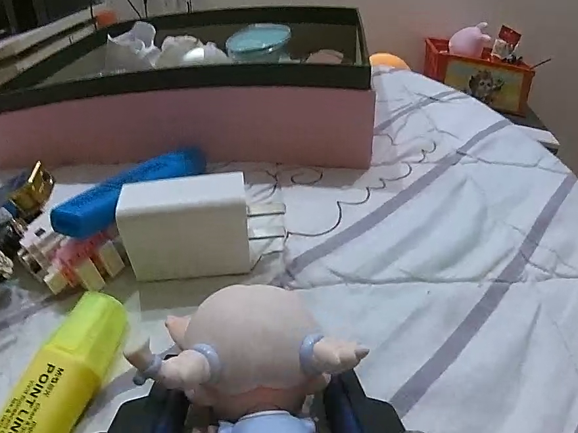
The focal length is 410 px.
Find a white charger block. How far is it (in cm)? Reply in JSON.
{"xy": [183, 226], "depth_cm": 14.3}
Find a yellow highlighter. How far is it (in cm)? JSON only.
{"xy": [66, 371], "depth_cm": 11.7}
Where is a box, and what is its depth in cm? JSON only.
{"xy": [66, 113], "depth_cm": 22.2}
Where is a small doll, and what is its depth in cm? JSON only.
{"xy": [256, 353], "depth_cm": 9.3}
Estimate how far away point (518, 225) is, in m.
0.164
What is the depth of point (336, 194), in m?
0.193
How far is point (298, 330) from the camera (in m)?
0.096
